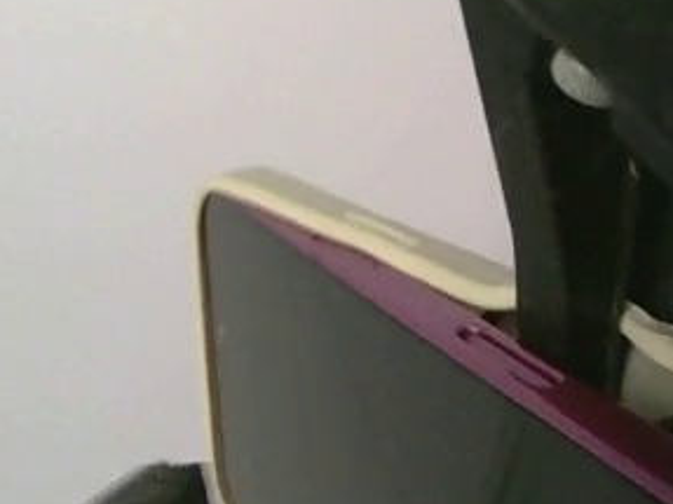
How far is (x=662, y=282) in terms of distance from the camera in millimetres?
114

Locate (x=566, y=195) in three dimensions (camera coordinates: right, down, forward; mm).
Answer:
(22, -5, 96)

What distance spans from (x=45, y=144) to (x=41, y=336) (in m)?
0.079

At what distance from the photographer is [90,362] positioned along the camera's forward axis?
43.5cm

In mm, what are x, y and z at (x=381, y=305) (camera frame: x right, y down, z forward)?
(6, 6, 127)

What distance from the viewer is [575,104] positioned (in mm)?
90

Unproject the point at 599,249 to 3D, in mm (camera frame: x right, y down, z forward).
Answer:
(27, 0, 102)

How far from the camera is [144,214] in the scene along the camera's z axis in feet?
1.355

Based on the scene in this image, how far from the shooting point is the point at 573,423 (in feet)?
0.315

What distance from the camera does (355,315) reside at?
0.440 ft

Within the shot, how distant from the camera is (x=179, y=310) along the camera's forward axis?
42.7cm

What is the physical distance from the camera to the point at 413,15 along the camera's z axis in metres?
0.385

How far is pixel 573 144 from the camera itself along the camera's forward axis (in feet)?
0.304

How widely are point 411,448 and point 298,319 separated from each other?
3.4cm

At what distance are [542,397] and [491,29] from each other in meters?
0.039
